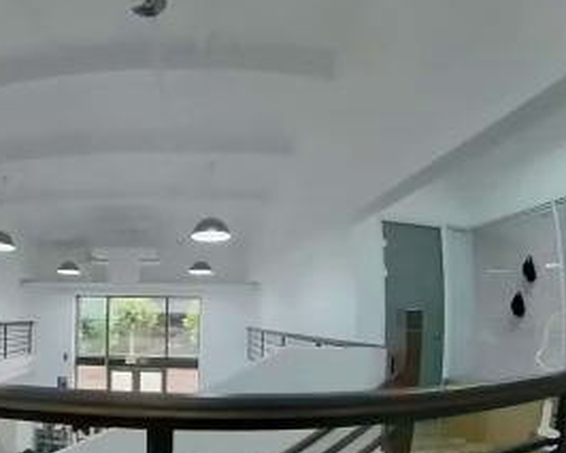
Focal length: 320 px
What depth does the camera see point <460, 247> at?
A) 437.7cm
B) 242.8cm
A
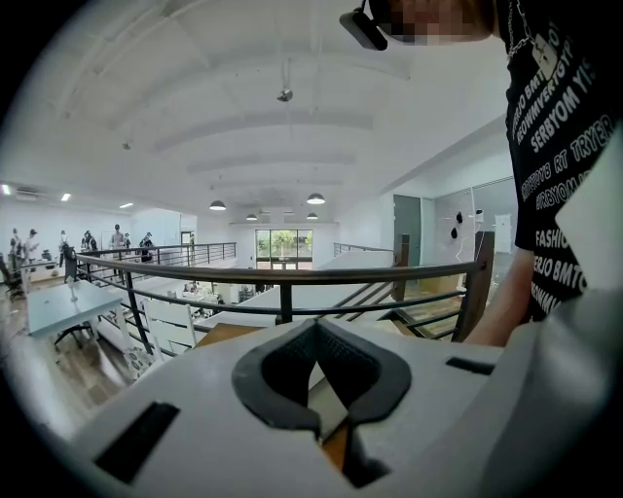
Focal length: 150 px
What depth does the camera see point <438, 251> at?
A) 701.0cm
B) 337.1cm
B
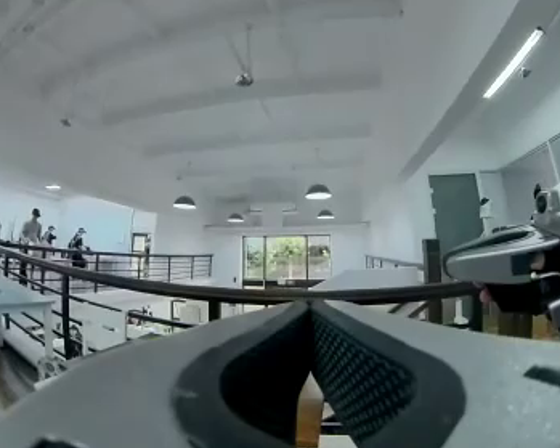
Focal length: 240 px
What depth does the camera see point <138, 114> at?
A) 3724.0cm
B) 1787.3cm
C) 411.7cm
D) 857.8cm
C
